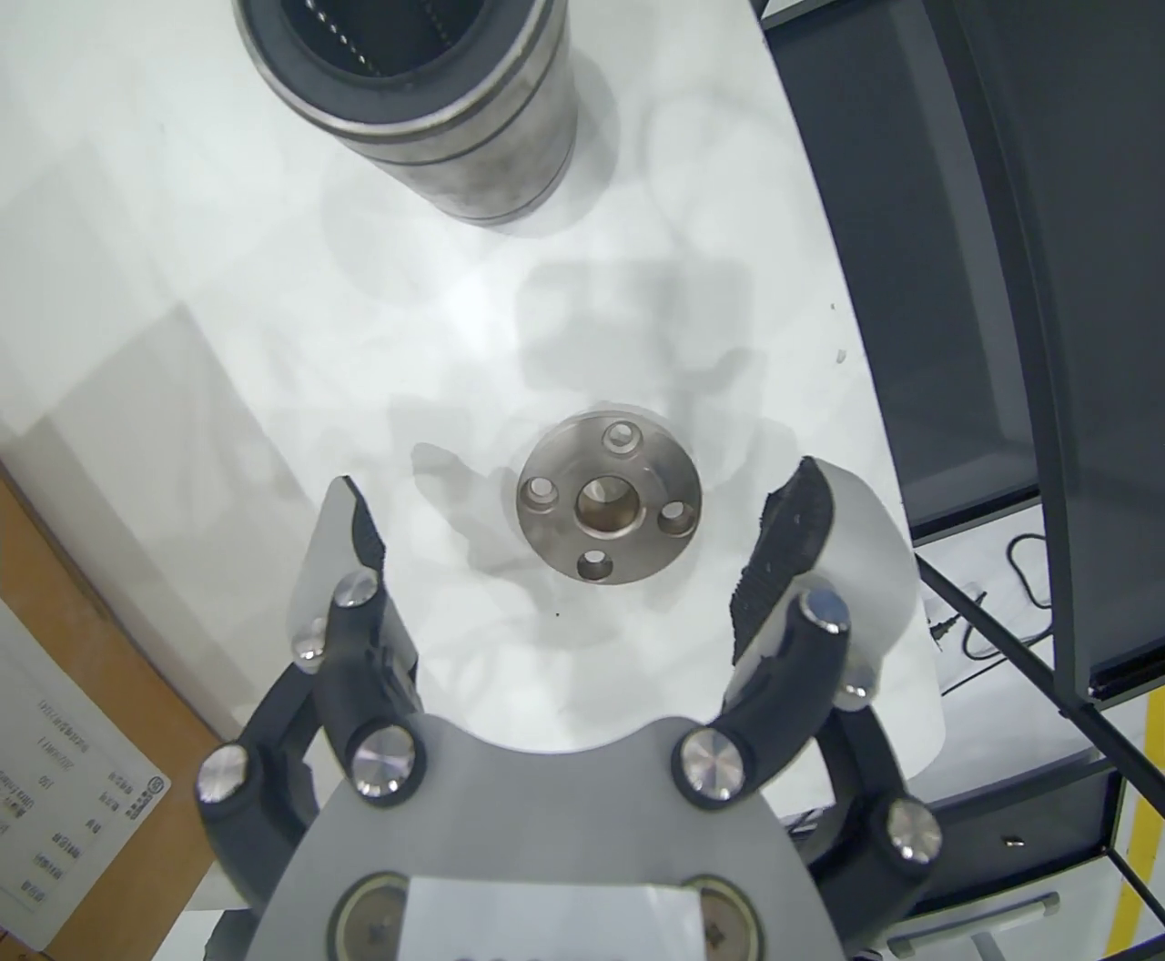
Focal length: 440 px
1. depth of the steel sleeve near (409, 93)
59 mm
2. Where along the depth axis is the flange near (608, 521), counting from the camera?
138 mm
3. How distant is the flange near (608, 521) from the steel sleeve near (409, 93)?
112 mm
